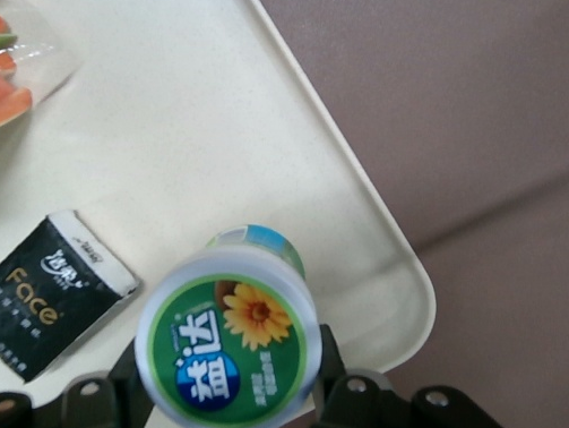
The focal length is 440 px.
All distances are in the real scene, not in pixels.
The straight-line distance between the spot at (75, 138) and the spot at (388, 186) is 162 mm.
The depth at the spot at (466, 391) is 234 mm.
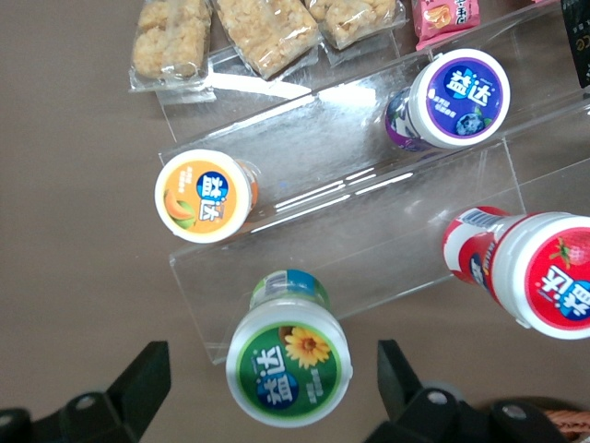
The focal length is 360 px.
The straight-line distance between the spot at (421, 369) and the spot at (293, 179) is 260 mm.
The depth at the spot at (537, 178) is 381 mm.
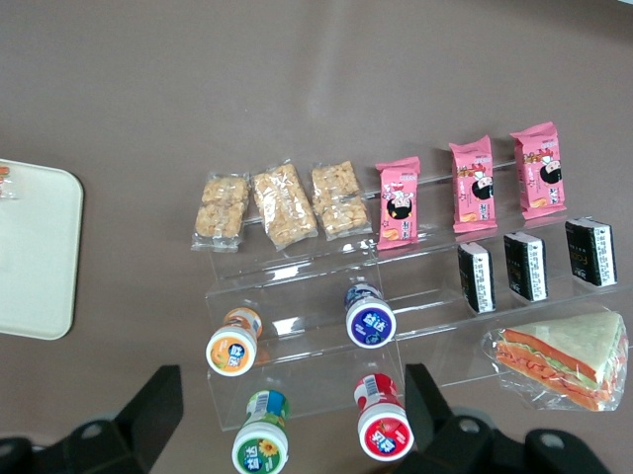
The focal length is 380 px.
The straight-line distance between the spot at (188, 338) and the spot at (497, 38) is 646 mm.
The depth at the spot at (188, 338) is 602 mm.
